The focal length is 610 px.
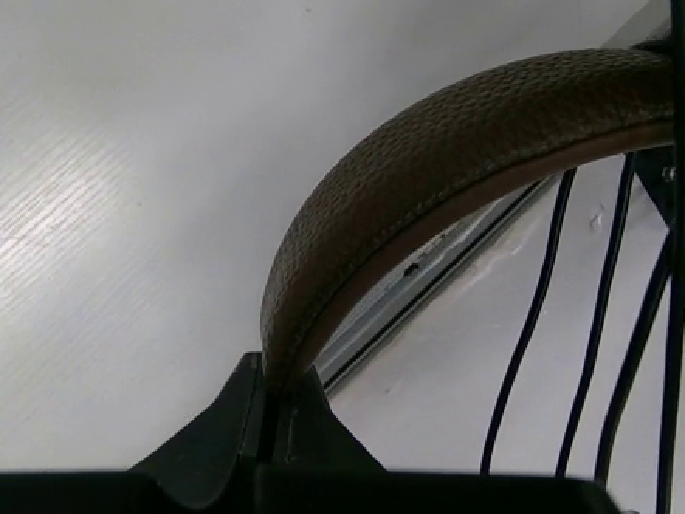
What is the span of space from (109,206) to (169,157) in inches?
1.68

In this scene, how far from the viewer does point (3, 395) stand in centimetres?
32.2

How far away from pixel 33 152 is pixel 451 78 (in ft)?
0.792

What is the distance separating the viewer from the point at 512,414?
0.416 m

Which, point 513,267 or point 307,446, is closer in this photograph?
point 307,446

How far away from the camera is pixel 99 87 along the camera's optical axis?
12.59 inches

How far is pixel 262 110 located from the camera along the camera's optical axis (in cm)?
34.7

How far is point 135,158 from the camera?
1.080 ft

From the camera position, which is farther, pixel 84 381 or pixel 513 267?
pixel 513 267

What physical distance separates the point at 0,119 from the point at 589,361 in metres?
0.394

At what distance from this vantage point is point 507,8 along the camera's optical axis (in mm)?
383

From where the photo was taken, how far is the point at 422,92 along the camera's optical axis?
373mm

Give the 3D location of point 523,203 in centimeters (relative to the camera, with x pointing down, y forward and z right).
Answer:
(-3.4, 40.4, 11.6)

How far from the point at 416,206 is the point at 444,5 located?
308 millimetres

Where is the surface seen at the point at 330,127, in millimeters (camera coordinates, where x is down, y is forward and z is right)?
(-74, 360, -7)

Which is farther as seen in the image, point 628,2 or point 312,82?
point 628,2

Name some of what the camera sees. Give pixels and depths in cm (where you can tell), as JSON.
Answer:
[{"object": "dark brown headband", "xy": [461, 158], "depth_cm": 10.0}, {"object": "thin black cable", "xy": [598, 313]}]

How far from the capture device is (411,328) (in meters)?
0.387
